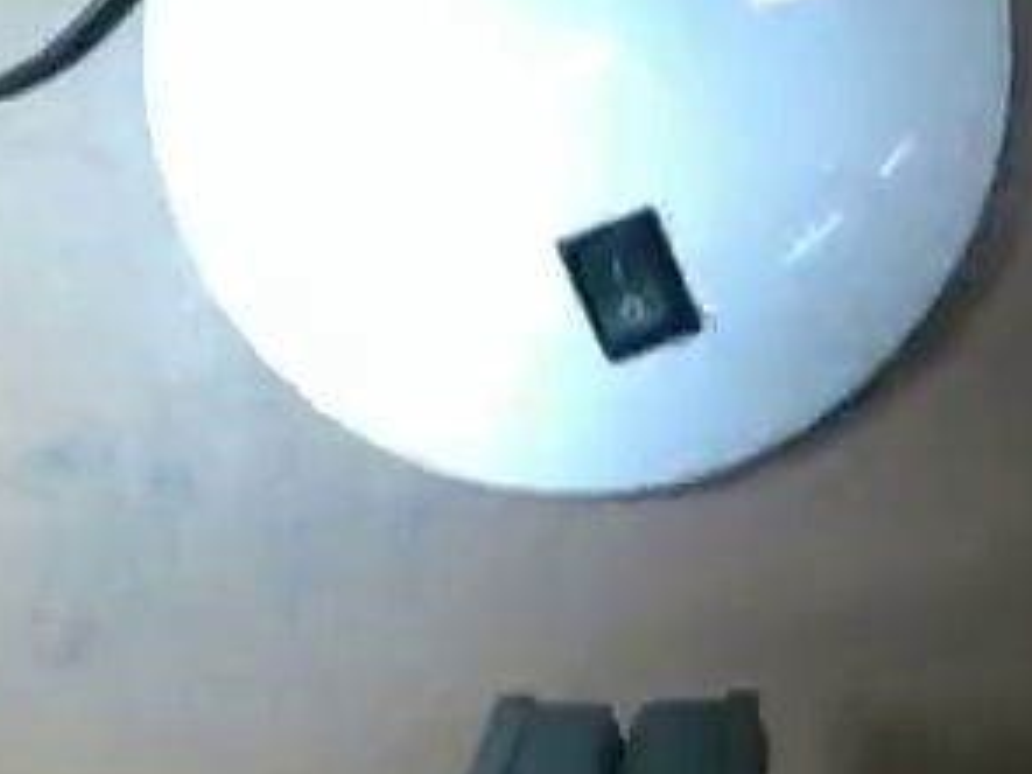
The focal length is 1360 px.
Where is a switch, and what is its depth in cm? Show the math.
Pixel: (627, 285)
Edges: (602, 221), (657, 347)
Size in pixels = sqrt((657 - 602)**2 + (347 - 221)**2) = 137 px
Physical size ~ 2.0 cm
Depth = focal length * physical size / size in pixels = 1360 * 2.0 / 137 = 19.9 cm
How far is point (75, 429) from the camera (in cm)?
23.4
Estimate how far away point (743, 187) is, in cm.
20.1
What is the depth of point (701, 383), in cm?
21.0
